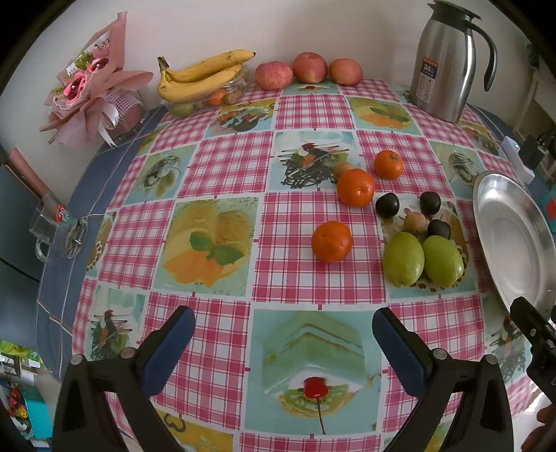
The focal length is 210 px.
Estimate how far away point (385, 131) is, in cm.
26.6
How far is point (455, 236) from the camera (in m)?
0.185
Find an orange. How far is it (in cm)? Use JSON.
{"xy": [330, 240], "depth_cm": 17.3}
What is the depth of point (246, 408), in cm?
14.2
